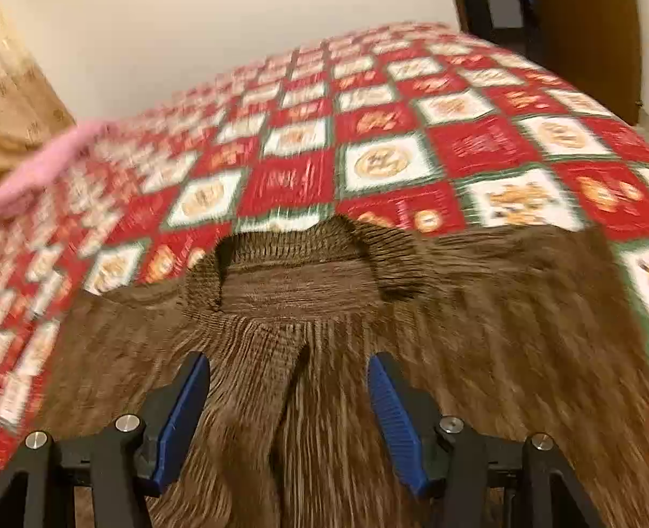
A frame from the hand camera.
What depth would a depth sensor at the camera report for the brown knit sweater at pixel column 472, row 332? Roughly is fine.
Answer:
15 cm
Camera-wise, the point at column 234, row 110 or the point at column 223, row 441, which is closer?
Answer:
the point at column 223, row 441
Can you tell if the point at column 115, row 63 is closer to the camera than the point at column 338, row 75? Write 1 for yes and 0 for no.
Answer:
0
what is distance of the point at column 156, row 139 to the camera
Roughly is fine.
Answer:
64 cm
